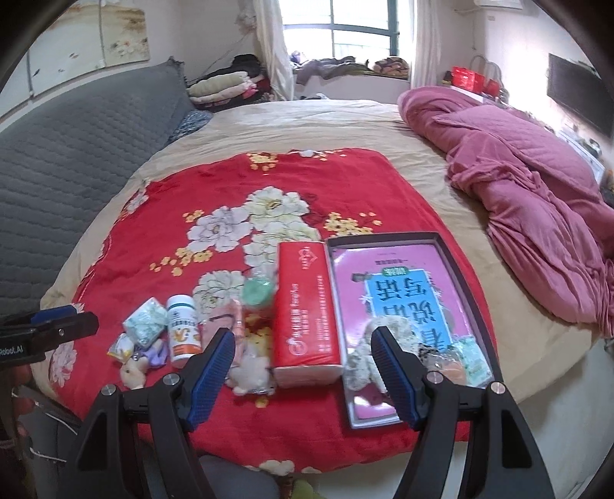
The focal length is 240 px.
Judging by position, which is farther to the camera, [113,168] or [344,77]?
[344,77]

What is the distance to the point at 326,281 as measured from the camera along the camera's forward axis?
0.938 feet

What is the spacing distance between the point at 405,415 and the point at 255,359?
0.223m

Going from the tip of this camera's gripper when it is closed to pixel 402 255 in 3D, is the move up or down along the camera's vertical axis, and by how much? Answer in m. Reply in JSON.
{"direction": "up", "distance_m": 0.060}

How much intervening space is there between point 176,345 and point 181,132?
139.8 centimetres

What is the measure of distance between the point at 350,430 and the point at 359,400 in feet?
0.136

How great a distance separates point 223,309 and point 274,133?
881 mm

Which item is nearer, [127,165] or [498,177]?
[498,177]

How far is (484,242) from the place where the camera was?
421mm

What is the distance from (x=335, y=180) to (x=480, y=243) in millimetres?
394

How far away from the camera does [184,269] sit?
416 mm

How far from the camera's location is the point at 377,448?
8.70 inches

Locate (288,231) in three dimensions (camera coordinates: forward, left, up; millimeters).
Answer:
(465, 33, 73)

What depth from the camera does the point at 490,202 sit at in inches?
16.48

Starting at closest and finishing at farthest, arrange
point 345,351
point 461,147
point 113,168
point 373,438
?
point 373,438 < point 345,351 < point 461,147 < point 113,168

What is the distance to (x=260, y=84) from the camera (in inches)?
68.50

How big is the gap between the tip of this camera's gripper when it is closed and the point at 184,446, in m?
0.092

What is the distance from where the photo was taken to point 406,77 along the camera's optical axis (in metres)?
1.985

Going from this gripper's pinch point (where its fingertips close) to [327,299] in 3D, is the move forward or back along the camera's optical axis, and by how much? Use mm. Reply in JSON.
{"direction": "forward", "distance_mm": 140}

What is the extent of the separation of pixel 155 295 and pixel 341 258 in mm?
350

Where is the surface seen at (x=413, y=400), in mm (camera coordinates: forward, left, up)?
(67, -38, -46)

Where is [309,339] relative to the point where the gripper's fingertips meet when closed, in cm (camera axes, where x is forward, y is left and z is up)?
(10.6, -0.4, -3.7)

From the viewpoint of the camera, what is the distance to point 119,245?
0.488m

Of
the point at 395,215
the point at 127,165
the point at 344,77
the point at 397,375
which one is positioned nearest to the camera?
the point at 397,375

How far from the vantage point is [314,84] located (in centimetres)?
214.1

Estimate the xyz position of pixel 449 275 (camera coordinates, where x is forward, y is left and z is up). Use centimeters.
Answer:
(36.4, -25.8, -1.3)

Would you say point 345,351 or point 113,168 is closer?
point 345,351
